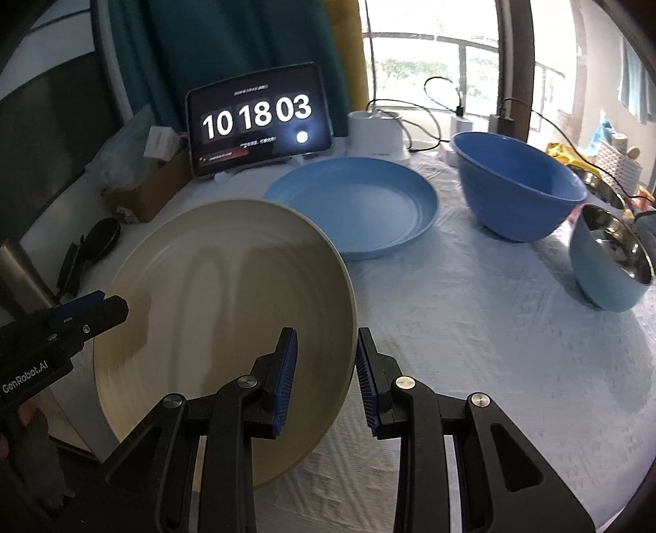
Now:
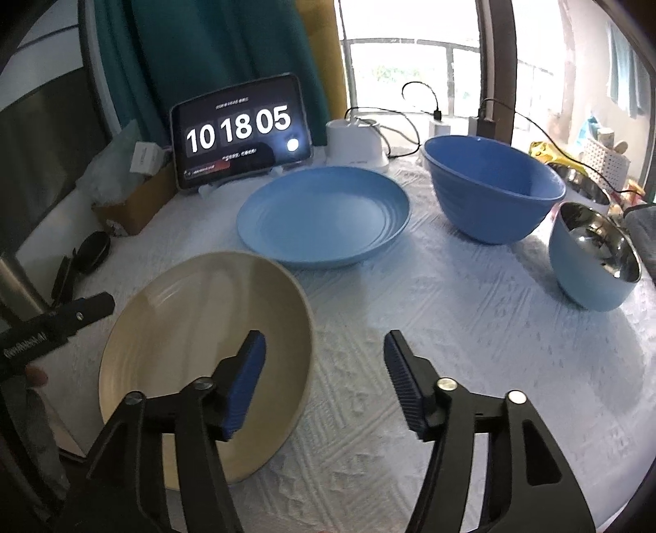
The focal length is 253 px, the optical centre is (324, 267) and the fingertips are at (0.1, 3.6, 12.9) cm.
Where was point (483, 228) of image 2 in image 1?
[508, 225]
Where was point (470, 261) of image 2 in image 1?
[495, 258]
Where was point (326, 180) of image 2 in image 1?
[351, 171]
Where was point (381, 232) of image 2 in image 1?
[410, 226]
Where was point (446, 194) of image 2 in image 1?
[477, 190]
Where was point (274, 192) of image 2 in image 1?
[296, 182]
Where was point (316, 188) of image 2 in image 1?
[342, 179]
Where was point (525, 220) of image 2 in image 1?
[547, 219]
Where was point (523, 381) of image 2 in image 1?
[547, 375]
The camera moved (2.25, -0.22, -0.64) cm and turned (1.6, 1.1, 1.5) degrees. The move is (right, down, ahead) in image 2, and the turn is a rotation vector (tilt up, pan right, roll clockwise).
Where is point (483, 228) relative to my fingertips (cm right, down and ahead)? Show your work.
Match in image 1: (508, 225)
Lens distortion: too large to triangulate
Depth by eye ~ 20.1 cm
Right of the camera ~ 14.9 cm
Down from the camera ~ -3.7 cm
From the fingertips = (right, down, depth) - fingertips = (14.9, -3.7, 20.1) - (0.1, 3.6, 12.9) = (14.8, -7.3, 7.2) cm
Between the fingers? no
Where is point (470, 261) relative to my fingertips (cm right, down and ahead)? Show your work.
Match in image 1: (495, 258)
Lens distortion: too large to triangulate
Depth by eye ~ 21.7 cm
Right of the camera ~ 14.2 cm
Down from the camera ~ -0.6 cm
From the fingertips = (right, down, depth) - fingertips = (14.2, -0.6, 21.7) - (0.1, 3.6, 12.9) = (14.1, -4.2, 8.8) cm
Between the fingers? no
